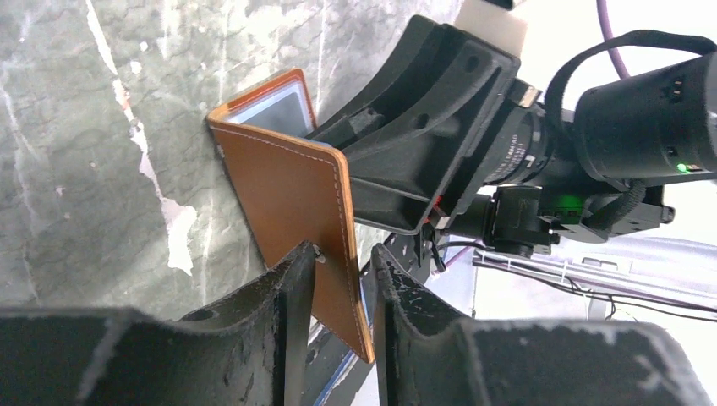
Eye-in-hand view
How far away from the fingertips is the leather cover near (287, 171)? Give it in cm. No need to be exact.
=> 4 centimetres
